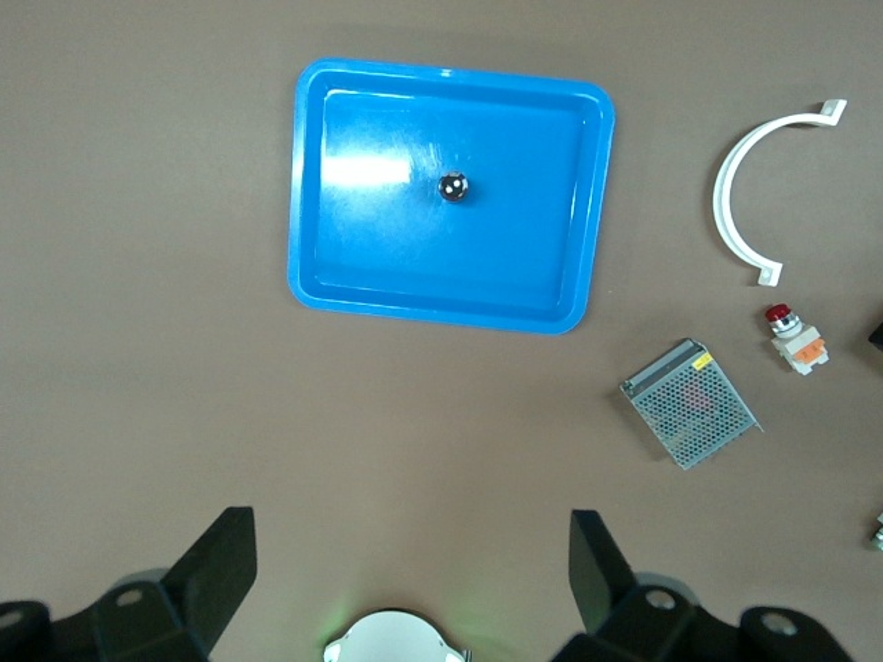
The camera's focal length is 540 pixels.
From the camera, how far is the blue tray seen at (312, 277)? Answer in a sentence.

The distance between the lens and the blue tray seen at (312, 277) is 61.6cm.

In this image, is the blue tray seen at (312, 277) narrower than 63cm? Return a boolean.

True

